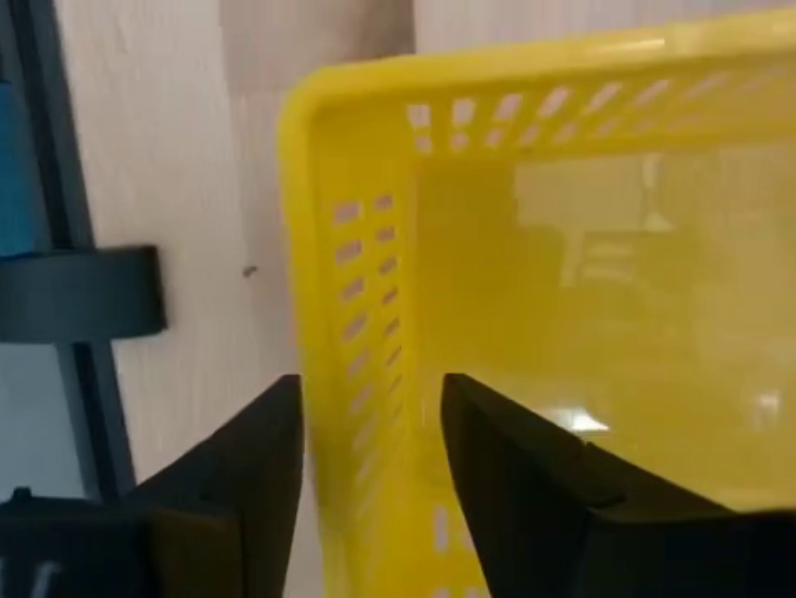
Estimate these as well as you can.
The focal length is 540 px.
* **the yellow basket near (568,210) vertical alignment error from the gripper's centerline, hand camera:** up by 1.2 inches
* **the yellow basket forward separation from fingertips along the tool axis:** 1.4 inches
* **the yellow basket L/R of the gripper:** right
